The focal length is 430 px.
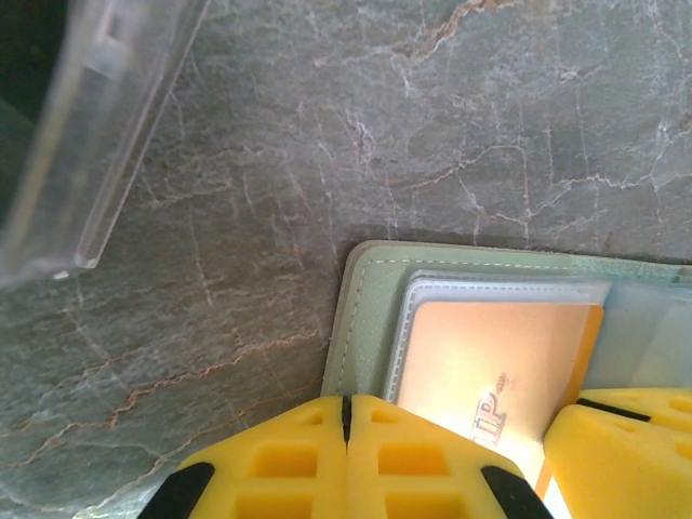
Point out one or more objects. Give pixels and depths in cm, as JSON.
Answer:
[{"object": "orange-yellow credit card", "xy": [492, 358], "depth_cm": 10.0}]

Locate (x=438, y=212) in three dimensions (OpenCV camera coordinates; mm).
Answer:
(20, -10, 89)

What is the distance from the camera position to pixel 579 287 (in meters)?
0.11

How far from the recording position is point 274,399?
8.9 cm

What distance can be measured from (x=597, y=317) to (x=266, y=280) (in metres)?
0.09

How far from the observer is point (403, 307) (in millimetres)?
89

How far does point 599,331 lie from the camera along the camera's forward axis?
115 mm

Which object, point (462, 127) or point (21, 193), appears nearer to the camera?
point (21, 193)

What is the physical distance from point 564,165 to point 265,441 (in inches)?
3.42

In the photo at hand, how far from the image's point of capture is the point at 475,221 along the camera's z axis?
0.305ft

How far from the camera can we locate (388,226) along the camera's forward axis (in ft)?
0.28

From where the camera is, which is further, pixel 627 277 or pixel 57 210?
pixel 627 277

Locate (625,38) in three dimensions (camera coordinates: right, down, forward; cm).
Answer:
(6.2, -4.8, 9.2)

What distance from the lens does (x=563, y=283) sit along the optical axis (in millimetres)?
105

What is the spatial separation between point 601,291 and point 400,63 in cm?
8.1

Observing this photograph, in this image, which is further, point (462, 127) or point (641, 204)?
point (641, 204)

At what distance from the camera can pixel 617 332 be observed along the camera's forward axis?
0.12m
